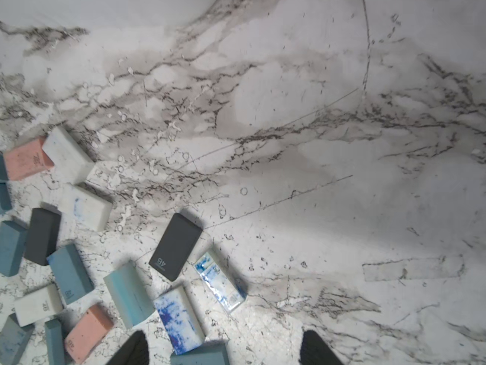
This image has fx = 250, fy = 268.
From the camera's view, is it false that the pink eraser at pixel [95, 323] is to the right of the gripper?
yes
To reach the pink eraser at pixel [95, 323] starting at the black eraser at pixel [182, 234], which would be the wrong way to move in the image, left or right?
right
